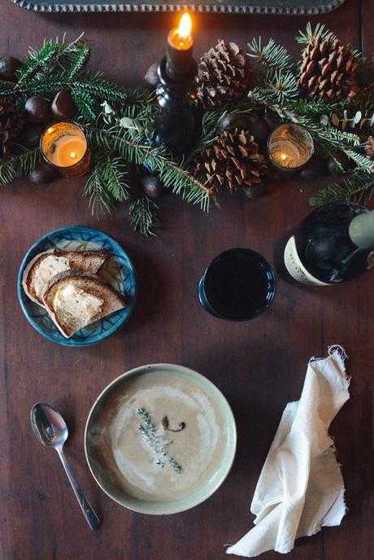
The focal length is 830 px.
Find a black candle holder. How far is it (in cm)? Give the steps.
Pixel: (176, 110)
Edge pixels: (167, 57), (179, 156)
Apparent size = sqrt((179 - 167)^2 + (156 - 57)^2) = 100 px
True size ≈ 11.6 cm
Depth = focal length * true size / apparent size = 830 * 11.6 / 100 = 96.3 cm
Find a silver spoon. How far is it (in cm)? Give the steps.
Pixel: (56, 440)
Edge pixels: (36, 403), (95, 530)
Apparent size = sqrt((95 - 36)^2 + (530 - 403)^2) = 140 px
True size ≈ 17.5 cm
Depth = focal length * true size / apparent size = 830 * 17.5 / 140 = 103.8 cm
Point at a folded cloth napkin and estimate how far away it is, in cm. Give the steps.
Pixel: (301, 465)
Edge pixels: (275, 549), (338, 346)
Apparent size = sqrt((338 - 275)^2 + (549 - 346)^2) = 213 px
True size ≈ 26.7 cm
Depth = focal length * true size / apparent size = 830 * 26.7 / 213 = 104.0 cm
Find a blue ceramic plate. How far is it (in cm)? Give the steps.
Pixel: (108, 272)
Edge pixels: (68, 345), (94, 229)
Apparent size = sqrt((94 - 68)^2 + (345 - 229)^2) = 119 px
True size ≈ 14.7 cm
Depth = focal length * true size / apparent size = 830 * 14.7 / 119 = 102.5 cm
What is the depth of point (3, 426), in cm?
105.4
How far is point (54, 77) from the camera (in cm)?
100.4
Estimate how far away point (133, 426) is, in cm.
104.7
